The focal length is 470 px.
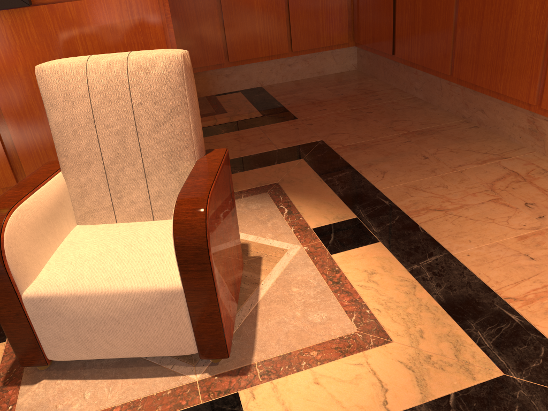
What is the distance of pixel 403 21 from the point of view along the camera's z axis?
12.5 feet

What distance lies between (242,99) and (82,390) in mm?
3173

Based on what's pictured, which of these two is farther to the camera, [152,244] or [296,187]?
[296,187]

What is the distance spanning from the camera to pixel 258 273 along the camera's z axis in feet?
6.72

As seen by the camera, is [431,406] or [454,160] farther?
[454,160]

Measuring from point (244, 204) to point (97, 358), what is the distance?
118cm

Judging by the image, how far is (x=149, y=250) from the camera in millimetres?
1599

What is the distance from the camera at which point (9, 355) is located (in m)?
1.76

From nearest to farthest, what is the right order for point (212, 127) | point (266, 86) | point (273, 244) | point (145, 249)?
point (145, 249), point (273, 244), point (212, 127), point (266, 86)

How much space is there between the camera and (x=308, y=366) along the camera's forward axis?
5.18ft

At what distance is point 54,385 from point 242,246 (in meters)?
0.95

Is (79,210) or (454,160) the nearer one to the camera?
(79,210)

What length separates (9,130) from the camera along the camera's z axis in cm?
211

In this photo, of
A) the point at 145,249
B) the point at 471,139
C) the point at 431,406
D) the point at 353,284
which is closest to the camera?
the point at 431,406

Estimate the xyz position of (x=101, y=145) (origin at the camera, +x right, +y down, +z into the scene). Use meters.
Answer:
(-0.62, -0.15, 1.70)

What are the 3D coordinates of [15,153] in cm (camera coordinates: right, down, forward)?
(-119, -15, 217)

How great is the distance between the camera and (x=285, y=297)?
1895 mm

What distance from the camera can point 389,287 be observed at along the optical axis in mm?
1887

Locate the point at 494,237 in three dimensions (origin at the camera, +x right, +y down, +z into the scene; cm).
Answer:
(98, 23, 211)

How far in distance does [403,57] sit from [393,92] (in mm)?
322

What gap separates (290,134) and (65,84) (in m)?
2.01

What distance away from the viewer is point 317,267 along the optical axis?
6.70 feet

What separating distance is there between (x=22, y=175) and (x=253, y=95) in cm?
255
